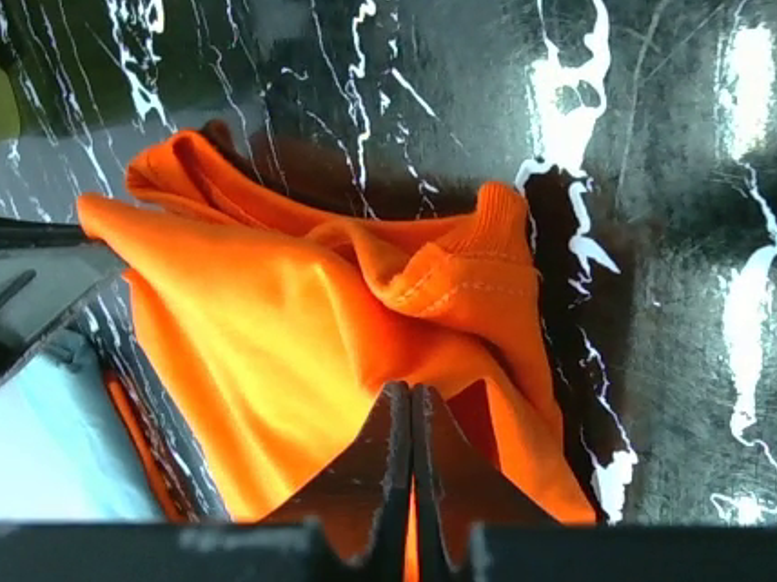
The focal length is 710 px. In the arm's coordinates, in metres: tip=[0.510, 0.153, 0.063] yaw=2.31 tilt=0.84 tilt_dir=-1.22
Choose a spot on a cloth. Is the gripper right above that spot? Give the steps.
Cloth: at (280, 307)
Going straight down, the gripper lands at: (515, 330)
Error right in the image ≈ -0.068 m
Error up in the image ≈ -0.015 m (measured in the arm's xy plane; from this camera angle, the point appears above the landing spot)
Image right, in the arm's axes = (cos(yaw), sin(yaw)) = (cos(2.31), sin(2.31)) = (-0.674, 0.739)
Image up, in the arm's axes = (-sin(yaw), cos(yaw)) = (-0.739, -0.674)
Move = error right · image right + error up · image up = -0.068 · (-0.674, 0.739) + (-0.015) · (-0.739, -0.674) = (0.057, -0.040) m
Target = tip + move = (0.510, 0.153) + (0.057, -0.040) = (0.567, 0.113) m
Length of the move = √(0.057² + (-0.040)²) = 0.070 m
Lined up (within 0.02 m)? 0.070 ≥ 0.02, so no
